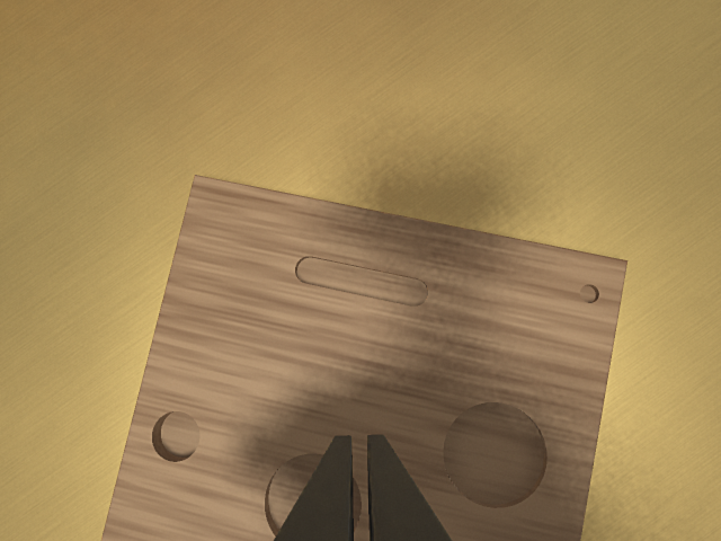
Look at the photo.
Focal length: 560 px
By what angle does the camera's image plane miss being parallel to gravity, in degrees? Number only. 82
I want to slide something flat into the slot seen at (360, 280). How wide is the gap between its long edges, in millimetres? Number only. 9
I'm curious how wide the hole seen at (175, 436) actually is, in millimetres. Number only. 15
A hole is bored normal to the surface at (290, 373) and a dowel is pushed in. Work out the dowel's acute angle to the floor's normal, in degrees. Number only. 0
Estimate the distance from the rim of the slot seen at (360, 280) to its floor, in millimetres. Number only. 3
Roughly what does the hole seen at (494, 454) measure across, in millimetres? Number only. 30
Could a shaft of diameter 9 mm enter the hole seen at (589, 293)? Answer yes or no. No
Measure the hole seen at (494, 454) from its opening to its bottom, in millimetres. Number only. 4
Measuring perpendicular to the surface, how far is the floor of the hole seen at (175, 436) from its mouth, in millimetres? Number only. 7
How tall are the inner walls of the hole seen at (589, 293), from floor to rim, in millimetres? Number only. 3
